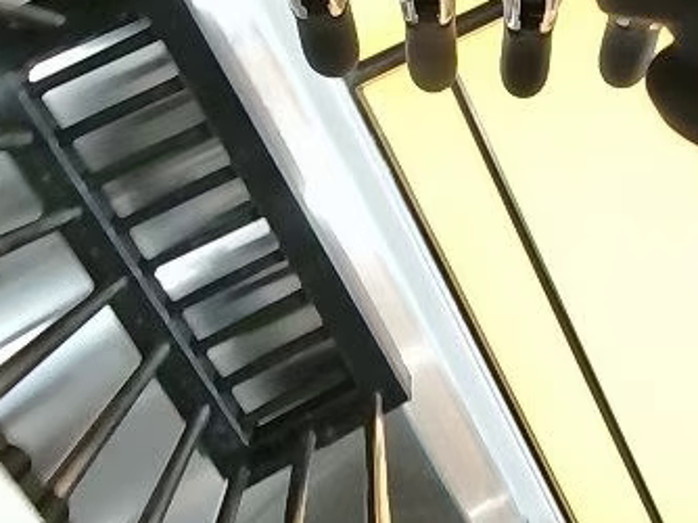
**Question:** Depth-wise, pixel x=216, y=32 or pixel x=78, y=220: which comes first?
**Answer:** pixel x=216, y=32

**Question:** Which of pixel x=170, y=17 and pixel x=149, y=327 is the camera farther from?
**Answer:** pixel x=149, y=327

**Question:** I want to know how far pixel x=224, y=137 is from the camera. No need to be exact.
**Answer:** 30 centimeters

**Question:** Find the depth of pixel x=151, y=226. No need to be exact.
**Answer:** 35 centimeters

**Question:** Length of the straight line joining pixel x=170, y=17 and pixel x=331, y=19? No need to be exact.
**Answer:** 15 centimeters

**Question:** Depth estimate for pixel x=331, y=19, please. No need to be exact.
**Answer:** 16 centimeters

